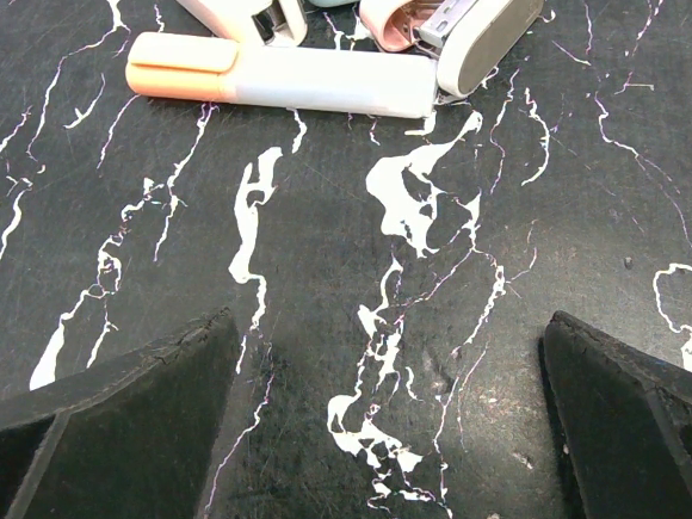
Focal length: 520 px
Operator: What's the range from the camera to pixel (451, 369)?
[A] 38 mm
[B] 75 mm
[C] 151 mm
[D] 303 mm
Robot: C
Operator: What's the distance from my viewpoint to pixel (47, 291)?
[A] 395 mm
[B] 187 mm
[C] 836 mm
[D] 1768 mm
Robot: B
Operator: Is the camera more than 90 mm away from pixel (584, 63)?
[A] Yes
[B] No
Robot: A
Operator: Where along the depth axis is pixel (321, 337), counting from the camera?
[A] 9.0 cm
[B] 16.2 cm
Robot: B
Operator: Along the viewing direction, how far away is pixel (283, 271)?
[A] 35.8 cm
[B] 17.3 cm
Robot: B
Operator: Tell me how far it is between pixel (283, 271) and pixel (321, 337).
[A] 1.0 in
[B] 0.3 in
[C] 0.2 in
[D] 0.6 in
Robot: A
